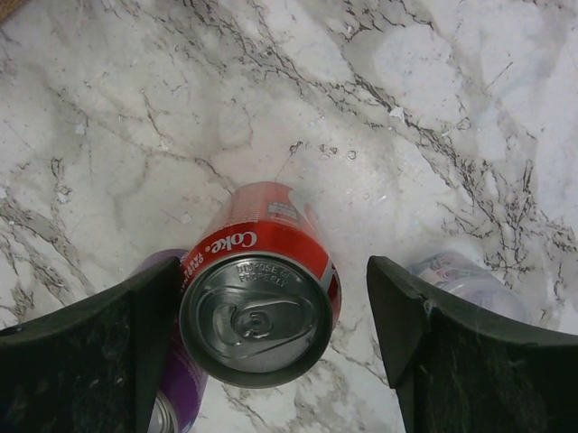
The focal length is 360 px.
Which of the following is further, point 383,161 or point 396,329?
point 383,161

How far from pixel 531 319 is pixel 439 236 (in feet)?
0.331

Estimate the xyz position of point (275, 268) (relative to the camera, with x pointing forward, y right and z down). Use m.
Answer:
(0.120, -0.005, 0.017)

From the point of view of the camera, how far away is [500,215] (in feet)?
0.776

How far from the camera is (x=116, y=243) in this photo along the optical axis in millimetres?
234

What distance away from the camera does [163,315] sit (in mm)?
120

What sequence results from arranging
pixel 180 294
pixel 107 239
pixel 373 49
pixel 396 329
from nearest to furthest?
pixel 396 329 < pixel 180 294 < pixel 373 49 < pixel 107 239

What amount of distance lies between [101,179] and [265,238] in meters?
0.152

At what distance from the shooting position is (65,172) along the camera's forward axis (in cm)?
22.1

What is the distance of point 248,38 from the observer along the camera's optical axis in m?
0.203

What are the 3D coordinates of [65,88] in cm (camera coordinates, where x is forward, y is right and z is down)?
(20.8, -13.3, -7.6)

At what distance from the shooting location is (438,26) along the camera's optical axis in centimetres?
20.5

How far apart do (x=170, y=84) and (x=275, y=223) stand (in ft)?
0.424

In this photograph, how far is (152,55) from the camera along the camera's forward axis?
20.4 cm

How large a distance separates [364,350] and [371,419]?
6.5 centimetres

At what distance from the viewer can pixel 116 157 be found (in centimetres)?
21.9

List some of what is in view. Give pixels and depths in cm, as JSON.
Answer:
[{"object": "marble table", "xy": [406, 108], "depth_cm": 21.7}, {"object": "red cola can", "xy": [257, 308], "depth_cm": 12.1}, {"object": "purple can", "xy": [181, 389], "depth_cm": 13.8}]
